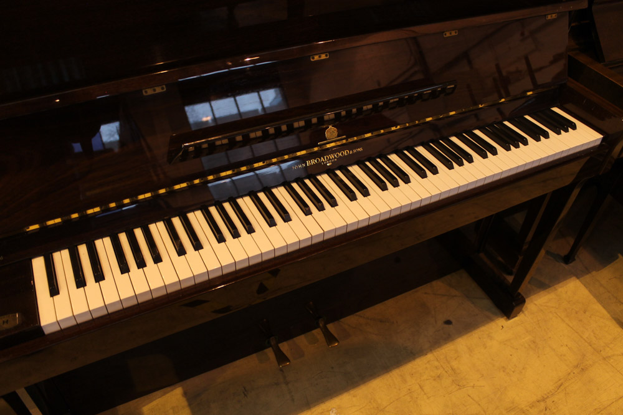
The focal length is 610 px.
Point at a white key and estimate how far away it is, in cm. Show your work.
Position in the image: (44, 298)
Edges: (36, 257), (50, 332)
Size in pixels = √((50 − 36)² + (332 − 257)²) = 76 px
Real size ≈ 12.3 cm
Depth = focal length × real size / size in pixels = 610 × 12.3 / 76 = 98.7 cm
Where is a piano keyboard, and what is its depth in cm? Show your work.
Position in the image: (289, 217)
Edges: (36, 295), (585, 125)
Size in pixels = √((585 − 36)² + (295 − 125)²) = 575 px
Real size ≈ 105.0 cm
Depth = focal length × real size / size in pixels = 610 × 105.0 / 575 = 111.4 cm
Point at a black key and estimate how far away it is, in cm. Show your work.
Position in the image: (51, 275)
Edges: (47, 254), (54, 295)
Size in pixels = √((54 − 47)² + (295 − 254)²) = 42 px
Real size ≈ 6.9 cm
Depth = focal length × real size / size in pixels = 610 × 6.9 / 42 = 100.2 cm
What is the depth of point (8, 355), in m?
0.968
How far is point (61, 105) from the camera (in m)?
0.987
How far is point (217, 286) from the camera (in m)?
1.062
